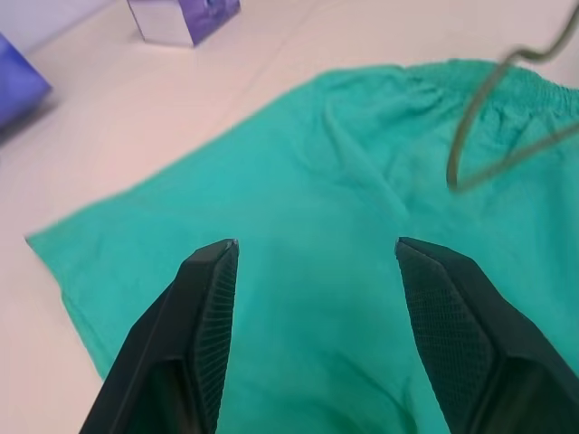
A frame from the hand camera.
- Say the depth of the cloth at [298, 180]. Report lengths in cm.
- 25.5 cm
- Nearer to camera: pixel [141, 232], or pixel [196, 393]?
- pixel [196, 393]
- Find the depth of pixel [360, 116]. Report lengths in cm.
- 28.9 cm
- i need the depth for pixel [437, 128]
Report lengths in cm.
- 26.7 cm
- Is it pixel [448, 270] or pixel [125, 238] that's closer to the camera?
- pixel [448, 270]
